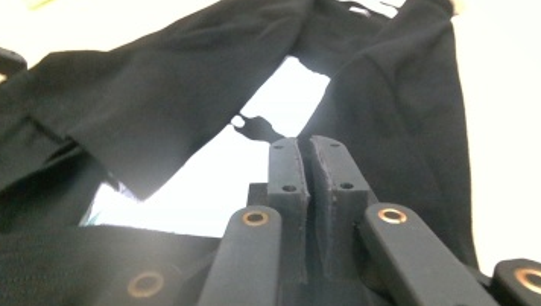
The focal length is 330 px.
Judging by eye, the spot at <107, 63> is 0.254 meters from the camera.
A string stretched from the spot at <370, 162> to the spot at <107, 63> would measure 0.209 meters.
Measured from the camera, the spot at <370, 162> is 0.182 meters away.
The estimated depth of the spot at <46, 207> from the camera is 0.184 meters.
In this image, the depth of the spot at <537, 40> is roughly 0.243 meters.
